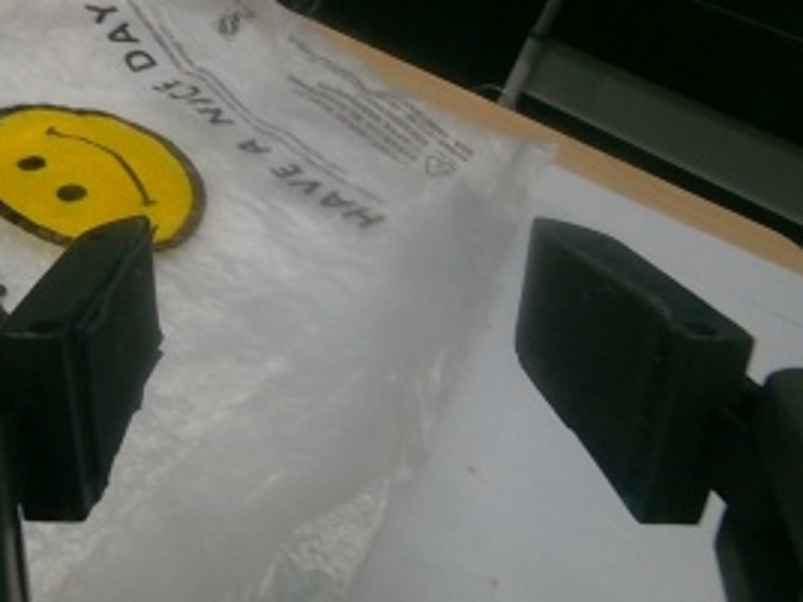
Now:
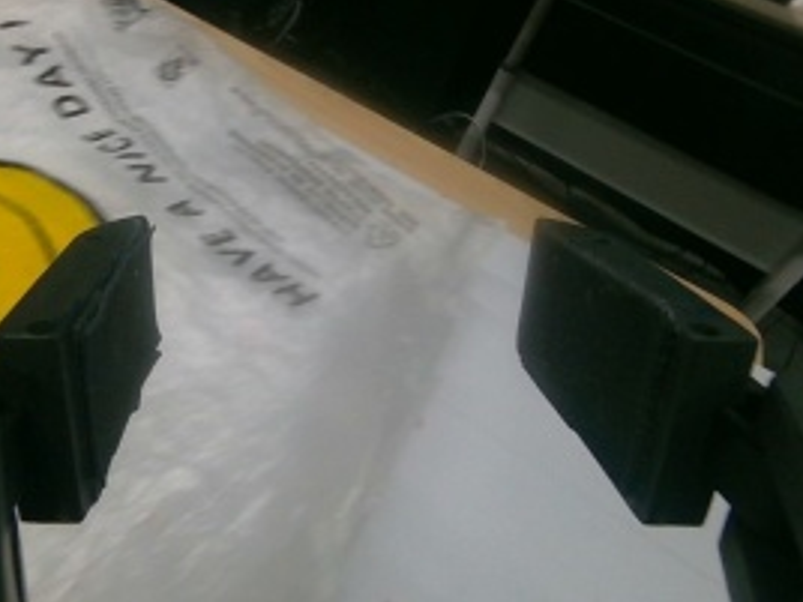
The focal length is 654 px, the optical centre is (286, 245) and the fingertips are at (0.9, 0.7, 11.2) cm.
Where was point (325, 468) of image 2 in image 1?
[405, 359]
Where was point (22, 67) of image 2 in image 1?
[94, 25]
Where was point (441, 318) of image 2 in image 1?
[504, 224]
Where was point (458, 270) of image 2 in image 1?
[516, 186]
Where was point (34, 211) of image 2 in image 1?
[117, 150]
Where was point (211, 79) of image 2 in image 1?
[268, 30]
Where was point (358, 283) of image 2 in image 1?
[419, 206]
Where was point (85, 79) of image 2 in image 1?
[151, 35]
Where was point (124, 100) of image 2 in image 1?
[187, 53]
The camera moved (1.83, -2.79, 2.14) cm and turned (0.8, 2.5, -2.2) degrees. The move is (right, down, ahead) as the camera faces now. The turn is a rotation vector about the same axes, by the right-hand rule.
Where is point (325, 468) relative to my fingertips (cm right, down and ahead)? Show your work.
In image 1: (405, 359)
Lens distortion: small
Corrected for the turn = (405, 359) rotated by (-0.8, -2.5, 2.2) degrees = (371, 372)
Parallax in y = 372 − 468 = -96 px
Pixels from centre = 372 − 245 = 127 px
Depth = (focal length × move down − pixels from centre × move ahead) ÷ parallax = (654 × (-2.79) − 127 × 2.14) ÷ (-96) = (-1824.66 − 271.78) ÷ (-96) = -2096.44 ÷ (-96) = 21.8 cm
Right of the camera = (x − centre x) × depth ÷ focal length = (325 − 286) × 21.8 ÷ 654 = 1.3 cm
Down from the camera = (y − centre y) × depth ÷ focal length = (468 − 245) × 21.8 ÷ 654 = 7.4 cm
Offset = (right, down, depth) − fingertips = (1.3, 7.4, 21.8) − (0.9, 0.7, 11.2) = (0.4, 6.7, 10.6) cm
Between the fingers? no
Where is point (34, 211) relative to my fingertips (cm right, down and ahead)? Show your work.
In image 1: (117, 150)
Lens distortion: small
Corrected for the turn = (117, 150) rotated by (-0.8, -2.5, 2.2) degrees = (90, 151)
Parallax in y = 151 − 211 = -60 px
Pixels from centre = 151 − 245 = -94 px
Depth = (focal length × move down − pixels from centre × move ahead) ÷ parallax = (654 × (-2.79) − (-94) × 2.14) ÷ (-60) = (-1824.66 − (-201.16)) ÷ (-60) = -1623.5 ÷ (-60) = 27.1 cm
Right of the camera = (x − centre x) × depth ÷ focal length = (34 − 286) × 27.1 ÷ 654 = -10.4 cm
Down from the camera = (y − centre y) × depth ÷ focal length = (211 − 245) × 27.1 ÷ 654 = -1.4 cm
Offset = (right, down, depth) − fingertips = (-10.4, -1.4, 27.1) − (0.9, 0.7, 11.2) = (-11.3, -2.1, 15.9) cm
Between the fingers? no
